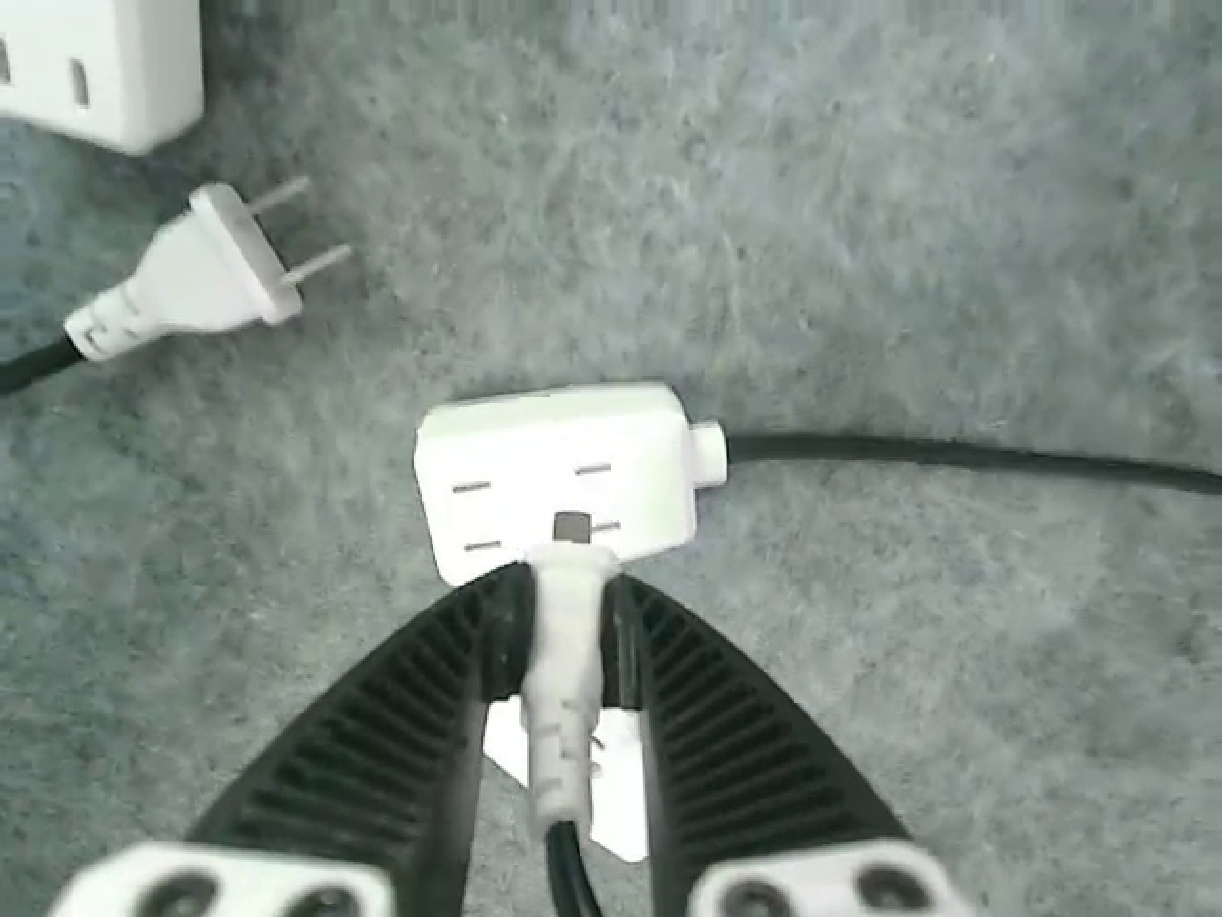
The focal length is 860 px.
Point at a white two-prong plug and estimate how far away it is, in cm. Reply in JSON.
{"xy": [210, 276], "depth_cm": 15.1}
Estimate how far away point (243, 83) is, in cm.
15.2
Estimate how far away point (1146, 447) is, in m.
0.176
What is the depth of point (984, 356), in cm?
16.9
